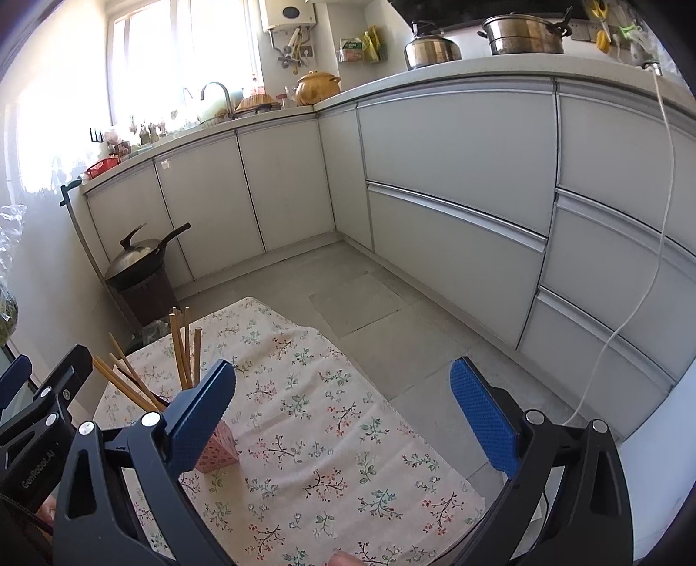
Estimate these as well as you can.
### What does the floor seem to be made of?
The floor seems to be made of grey tiles.

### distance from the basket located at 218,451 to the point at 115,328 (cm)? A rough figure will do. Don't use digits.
one hundred one centimetres

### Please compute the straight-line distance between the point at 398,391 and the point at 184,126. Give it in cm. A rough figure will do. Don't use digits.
one hundred eighty-eight centimetres

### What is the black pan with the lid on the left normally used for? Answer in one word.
Cooking

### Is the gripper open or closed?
The gripper is open, with a wide gap between its blue pads.

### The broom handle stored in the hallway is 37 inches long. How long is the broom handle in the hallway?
37 inches

